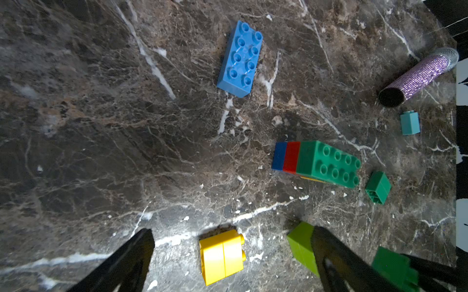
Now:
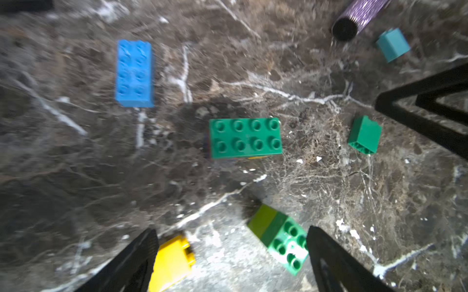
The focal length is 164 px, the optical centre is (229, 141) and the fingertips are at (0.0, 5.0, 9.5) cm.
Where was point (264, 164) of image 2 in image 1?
[309, 186]
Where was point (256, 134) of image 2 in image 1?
[335, 163]
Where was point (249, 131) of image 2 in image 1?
[331, 159]
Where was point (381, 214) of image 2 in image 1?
[370, 253]
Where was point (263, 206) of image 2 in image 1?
[303, 223]
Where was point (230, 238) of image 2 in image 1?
[270, 244]
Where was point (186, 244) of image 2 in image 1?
[243, 241]
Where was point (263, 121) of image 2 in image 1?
[341, 153]
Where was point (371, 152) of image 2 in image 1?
[380, 202]
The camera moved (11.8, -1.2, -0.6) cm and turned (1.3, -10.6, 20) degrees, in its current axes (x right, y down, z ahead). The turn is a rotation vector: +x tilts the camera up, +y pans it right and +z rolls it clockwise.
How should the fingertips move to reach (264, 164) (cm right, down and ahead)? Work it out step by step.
Match in image 1: (309, 186)
Lens distortion: small
Corrected for the turn = (309, 186) rotated by (-1.3, 10.6, -20) degrees = (364, 156)
Parallax in x = 364 - 264 = 100 px
Pixels from centre = 364 - 229 = 135 px
Depth = (focal length * move right - pixels from centre * move ahead) / parallax = (164 * 11.8 - 135 * (-0.6)) / 100 = (1935.2 - (-81)) / 100 = 2016.2 / 100 = 20.2 cm
Right of the camera ≈ 4.3 cm
Down from the camera ≈ 2.6 cm
From the fingertips = (right, down, depth) - fingertips = (4.3, 2.6, 20.2) - (0.0, 5.0, 9.5) = (4.3, -2.4, 10.7) cm
Between the fingers? no
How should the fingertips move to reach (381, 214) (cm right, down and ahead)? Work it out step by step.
Match in image 1: (370, 253)
Lens distortion: small
Corrected for the turn = (370, 253) rotated by (-1.3, 10.6, -20) degrees = (478, 211)
Parallax in x = 478 - 381 = 97 px
Pixels from centre = 478 - 229 = 249 px
Depth = (focal length * move right - pixels from centre * move ahead) / parallax = (164 * 11.8 - 249 * (-0.6)) / 97 = (1935.2 - (-149.4)) / 97 = 2084.6 / 97 = 21.5 cm
Right of the camera ≈ 20.0 cm
Down from the camera ≈ 9.0 cm
From the fingertips = (right, down, depth) - fingertips = (20.0, 9.0, 21.5) - (0.0, 5.0, 9.5) = (20.0, 4.0, 12.0) cm
Between the fingers? no
